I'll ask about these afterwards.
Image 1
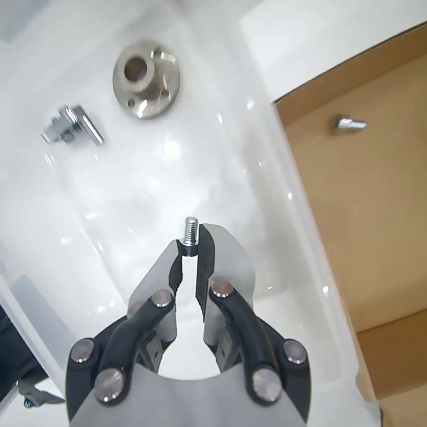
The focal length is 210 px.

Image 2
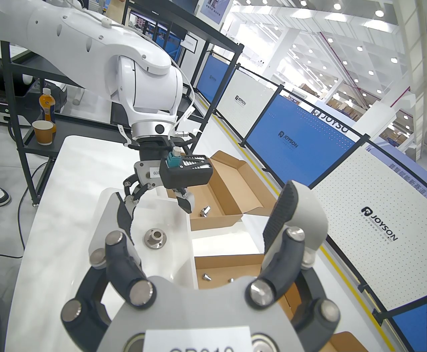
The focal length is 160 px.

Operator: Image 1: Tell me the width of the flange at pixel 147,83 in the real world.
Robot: 56 mm.
